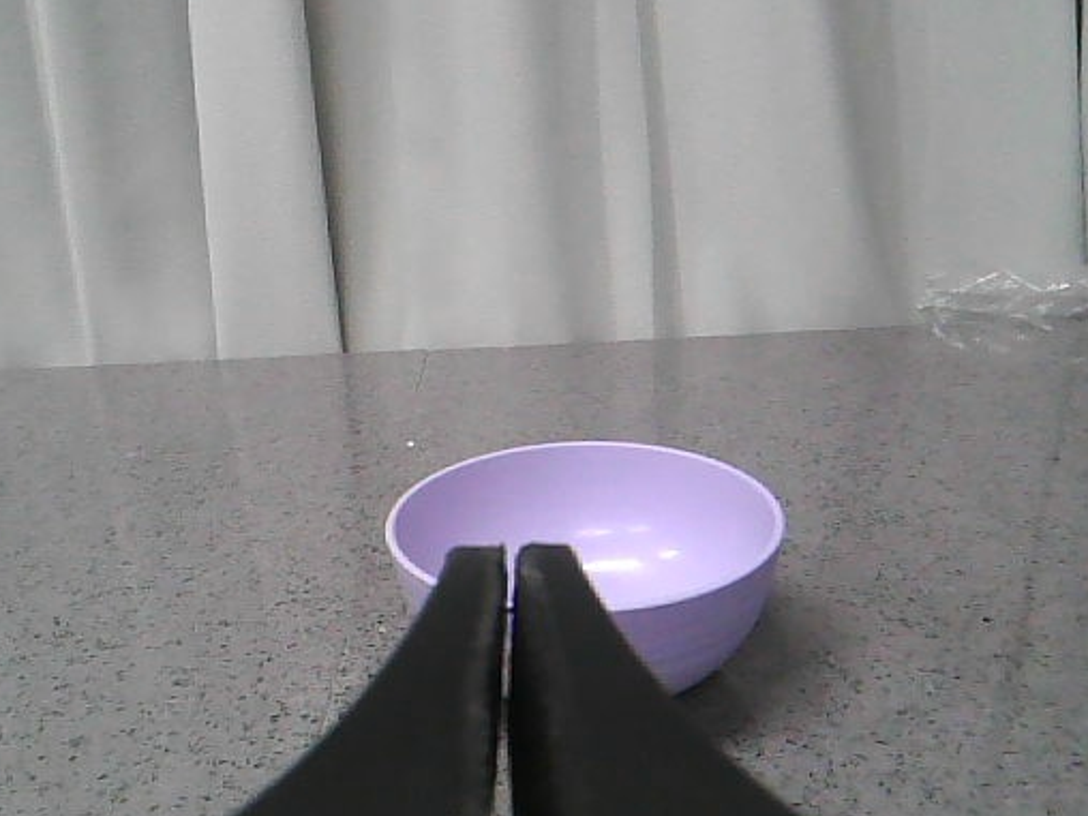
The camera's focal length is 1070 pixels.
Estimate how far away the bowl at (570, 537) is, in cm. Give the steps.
Physical span ≈ 13.2 cm
Opposite edges: (412, 488), (766, 598)
Apparent span = sqrt((766 - 412)^2 + (598 - 488)^2) = 371 px
Distance from the camera = focal length * physical span / apparent span = 1070 * 13.2 / 371 = 38.1 cm
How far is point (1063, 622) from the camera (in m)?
0.39
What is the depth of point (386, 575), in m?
0.45
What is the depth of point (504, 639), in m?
0.10
